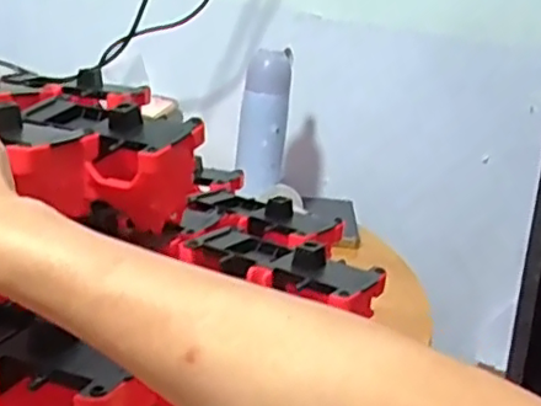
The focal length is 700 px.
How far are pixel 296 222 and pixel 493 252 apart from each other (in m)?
0.46

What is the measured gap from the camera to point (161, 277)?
0.876 feet

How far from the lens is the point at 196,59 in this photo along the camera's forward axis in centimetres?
116.7

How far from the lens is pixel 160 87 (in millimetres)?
1189

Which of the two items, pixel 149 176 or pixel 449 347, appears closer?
pixel 149 176

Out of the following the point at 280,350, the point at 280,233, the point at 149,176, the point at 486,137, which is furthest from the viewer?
the point at 486,137

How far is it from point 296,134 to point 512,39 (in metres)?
0.35

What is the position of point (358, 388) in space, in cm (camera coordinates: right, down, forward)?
(2.9, 6.1, 22.8)

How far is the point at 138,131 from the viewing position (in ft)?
1.81

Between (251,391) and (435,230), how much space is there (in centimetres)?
88.5

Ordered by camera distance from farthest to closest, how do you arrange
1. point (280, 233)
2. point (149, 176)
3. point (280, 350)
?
point (280, 233)
point (149, 176)
point (280, 350)

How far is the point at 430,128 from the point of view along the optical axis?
3.419ft

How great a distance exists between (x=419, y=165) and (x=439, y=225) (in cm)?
10.0

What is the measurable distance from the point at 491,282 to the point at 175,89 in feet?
1.96

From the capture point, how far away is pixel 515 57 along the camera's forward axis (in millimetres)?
1031

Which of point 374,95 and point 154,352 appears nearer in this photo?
point 154,352

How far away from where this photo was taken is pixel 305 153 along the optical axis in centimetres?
111.1

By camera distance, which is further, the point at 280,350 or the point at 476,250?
the point at 476,250

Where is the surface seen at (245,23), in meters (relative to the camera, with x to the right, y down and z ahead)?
(-0.041, -0.290, 1.126)

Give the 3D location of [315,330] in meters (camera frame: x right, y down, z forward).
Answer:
(0.016, 0.044, 0.242)

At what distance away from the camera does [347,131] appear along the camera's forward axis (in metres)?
1.13

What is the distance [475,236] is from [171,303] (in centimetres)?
84.5

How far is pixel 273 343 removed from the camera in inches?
9.47
